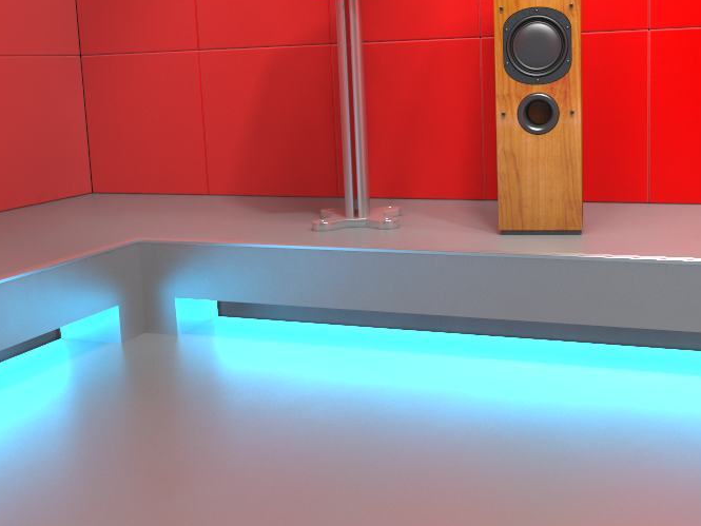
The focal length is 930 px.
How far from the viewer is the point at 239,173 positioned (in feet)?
10.6

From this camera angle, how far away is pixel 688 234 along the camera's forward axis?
7.17 feet

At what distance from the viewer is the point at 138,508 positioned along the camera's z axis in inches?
59.7

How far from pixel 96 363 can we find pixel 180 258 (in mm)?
333

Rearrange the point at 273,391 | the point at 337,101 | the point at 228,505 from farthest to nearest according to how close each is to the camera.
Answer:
the point at 337,101, the point at 273,391, the point at 228,505

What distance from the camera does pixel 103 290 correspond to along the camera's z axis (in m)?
2.36

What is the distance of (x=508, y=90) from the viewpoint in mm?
2212

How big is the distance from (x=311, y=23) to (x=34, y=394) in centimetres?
150

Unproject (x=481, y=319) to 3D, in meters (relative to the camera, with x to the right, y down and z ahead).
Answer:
(0.33, 0.14, 2.33)

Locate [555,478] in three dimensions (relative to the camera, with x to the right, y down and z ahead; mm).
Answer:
(333, 350, 1526)

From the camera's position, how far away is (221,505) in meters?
1.51

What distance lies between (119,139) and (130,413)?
170 centimetres

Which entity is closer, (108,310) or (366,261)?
(366,261)

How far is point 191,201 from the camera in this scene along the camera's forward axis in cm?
315

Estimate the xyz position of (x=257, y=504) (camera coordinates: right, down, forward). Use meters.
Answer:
(-0.14, 0.38, 1.50)

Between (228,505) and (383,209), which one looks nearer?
(228,505)

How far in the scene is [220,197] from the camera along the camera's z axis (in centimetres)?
323

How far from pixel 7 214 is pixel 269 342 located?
3.82ft

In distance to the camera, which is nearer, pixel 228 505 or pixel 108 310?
pixel 228 505

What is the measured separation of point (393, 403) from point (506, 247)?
481 mm

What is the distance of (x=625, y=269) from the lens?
1.96 metres

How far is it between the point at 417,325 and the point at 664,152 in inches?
35.3

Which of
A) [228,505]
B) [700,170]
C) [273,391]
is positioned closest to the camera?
[228,505]
